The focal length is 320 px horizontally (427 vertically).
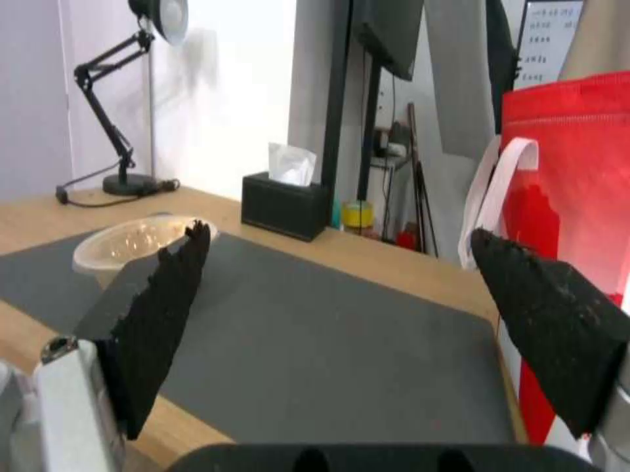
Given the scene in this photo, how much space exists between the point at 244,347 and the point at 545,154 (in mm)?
388

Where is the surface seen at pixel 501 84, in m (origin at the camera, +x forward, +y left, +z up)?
(1.604, -0.949, 0.579)

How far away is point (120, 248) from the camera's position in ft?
1.655

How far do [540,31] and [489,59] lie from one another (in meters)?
1.143

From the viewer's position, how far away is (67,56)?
1261mm

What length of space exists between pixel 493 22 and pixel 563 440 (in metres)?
1.620

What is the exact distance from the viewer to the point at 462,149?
1851 millimetres

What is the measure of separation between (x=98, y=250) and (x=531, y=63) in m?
2.788

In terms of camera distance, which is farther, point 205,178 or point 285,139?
point 205,178

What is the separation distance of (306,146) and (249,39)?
0.300 metres

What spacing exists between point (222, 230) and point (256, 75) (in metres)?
0.390

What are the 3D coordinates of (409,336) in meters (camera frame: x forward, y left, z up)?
(0.506, -0.151, -0.121)

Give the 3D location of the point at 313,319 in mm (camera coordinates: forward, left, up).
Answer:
(514, 2, -101)

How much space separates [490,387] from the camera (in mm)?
428

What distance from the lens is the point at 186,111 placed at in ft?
3.581

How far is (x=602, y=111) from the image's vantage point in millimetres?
258

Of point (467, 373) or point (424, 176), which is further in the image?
point (424, 176)

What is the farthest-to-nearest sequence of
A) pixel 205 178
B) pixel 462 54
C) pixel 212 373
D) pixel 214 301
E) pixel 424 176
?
pixel 424 176 → pixel 462 54 → pixel 205 178 → pixel 214 301 → pixel 212 373

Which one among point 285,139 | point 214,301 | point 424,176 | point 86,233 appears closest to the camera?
point 214,301

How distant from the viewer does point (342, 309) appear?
55.0cm

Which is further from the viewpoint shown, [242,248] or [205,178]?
[205,178]

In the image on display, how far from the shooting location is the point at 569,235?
28.2cm

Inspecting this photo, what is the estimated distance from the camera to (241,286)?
575 mm
